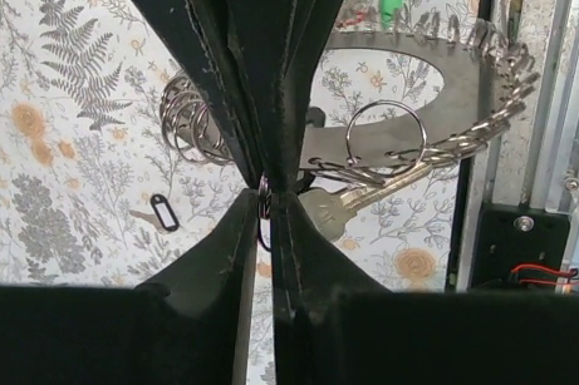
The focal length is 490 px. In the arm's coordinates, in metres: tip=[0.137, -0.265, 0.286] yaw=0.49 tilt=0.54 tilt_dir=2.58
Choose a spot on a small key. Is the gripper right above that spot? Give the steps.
Small key: pixel (322, 202)
Spot straight below the gripper: (364, 25)
Offset right in the picture ≈ 0.017 m (measured in the arm's xy plane; from this camera angle, the point appears left of the landing spot)
Offset up in the picture ≈ -0.004 m
Picture right, in the arm's axes = (cos(yaw), sin(yaw)) = (cos(0.49), sin(0.49)) = (0.882, 0.471)
Picture up, in the arm's axes = (-sin(yaw), cos(yaw)) = (-0.471, 0.882)
Move = offset right × picture right + offset up × picture up = 0.017 × (0.882, 0.471) + (-0.004) × (-0.471, 0.882) = (0.017, 0.004) m
New position = tip + move = (0.137, -0.265) + (0.017, 0.004) = (0.154, -0.261) m
Length of the move = √(0.017² + 0.004²) = 0.017 m
Lined up (within 0.02 m)? 0.017 < 0.02, so yes
